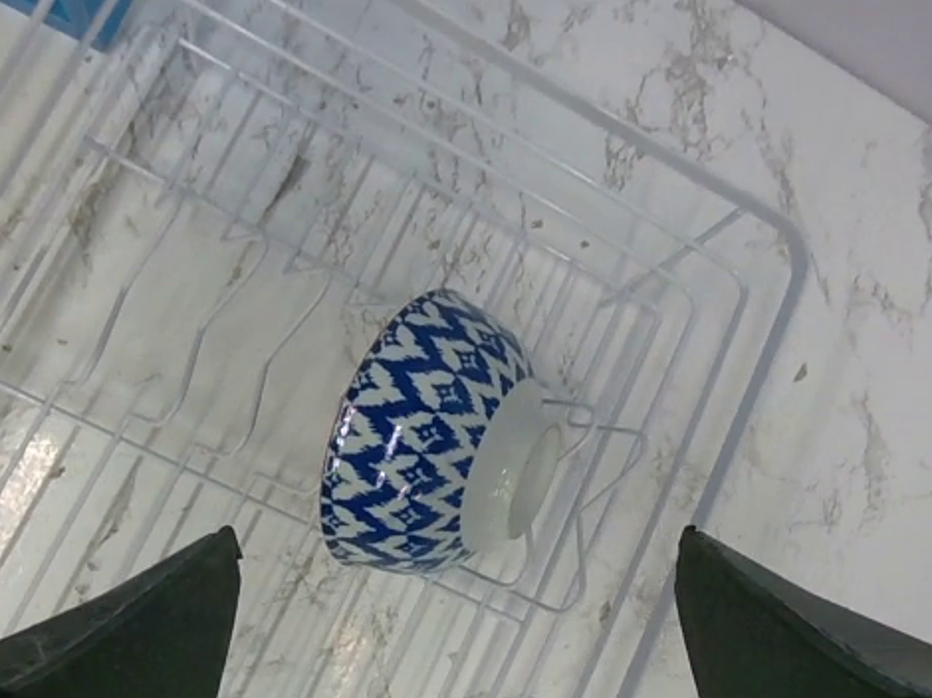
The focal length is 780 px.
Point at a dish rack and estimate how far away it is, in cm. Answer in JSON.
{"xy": [117, 306], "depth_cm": 35.5}
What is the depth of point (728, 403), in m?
0.42
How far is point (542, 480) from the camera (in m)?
0.29
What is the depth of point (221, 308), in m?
0.36
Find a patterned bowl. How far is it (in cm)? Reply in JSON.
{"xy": [443, 453], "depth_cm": 26.0}
